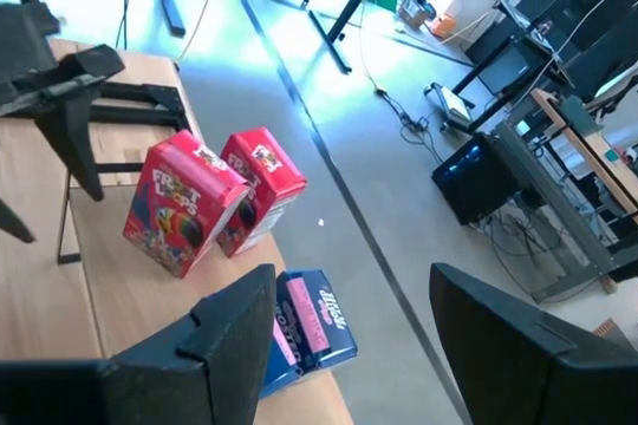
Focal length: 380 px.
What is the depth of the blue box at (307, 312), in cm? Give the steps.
Physical size ≈ 7.2 cm
Endpoints: (290, 272), (331, 366)
Size in pixels = √((331 - 290)² + (366 - 272)²) = 103 px
Depth = focal length · physical size / size in pixels = 380 · 7.2 / 103 = 26.6 cm
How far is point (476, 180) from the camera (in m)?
2.68
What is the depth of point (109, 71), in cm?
28.0
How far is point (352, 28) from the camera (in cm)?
382.8
